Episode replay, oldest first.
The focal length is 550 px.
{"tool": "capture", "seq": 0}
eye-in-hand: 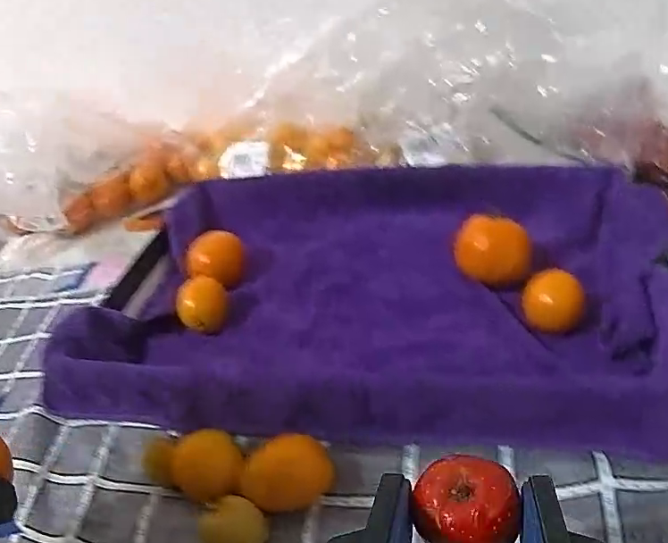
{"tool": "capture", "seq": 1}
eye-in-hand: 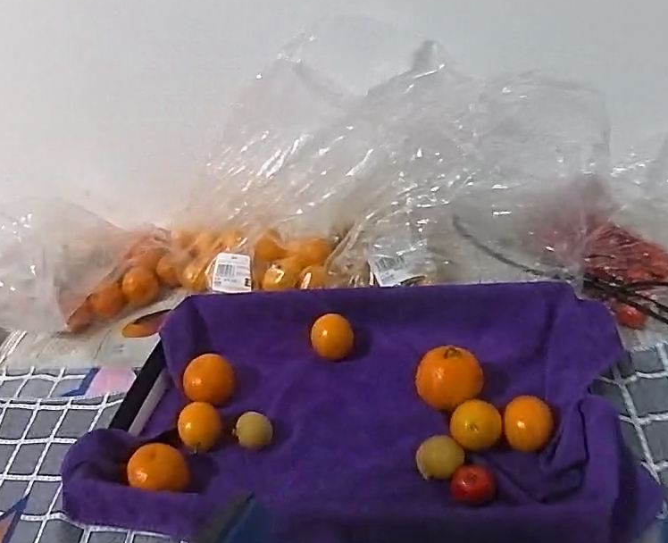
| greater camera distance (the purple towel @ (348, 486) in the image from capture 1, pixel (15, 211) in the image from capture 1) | Pixel (15, 211) in the image from capture 1. |
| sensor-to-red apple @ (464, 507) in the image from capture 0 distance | 0.095 meters. |
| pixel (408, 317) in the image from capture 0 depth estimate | 0.305 meters. |
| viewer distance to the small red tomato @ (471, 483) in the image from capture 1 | 0.280 meters. |
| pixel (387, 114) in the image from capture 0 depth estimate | 0.422 meters. |
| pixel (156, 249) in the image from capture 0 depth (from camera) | 0.383 meters. |
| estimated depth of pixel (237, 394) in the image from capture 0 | 0.249 meters. |
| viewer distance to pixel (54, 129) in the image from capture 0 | 0.424 meters. |
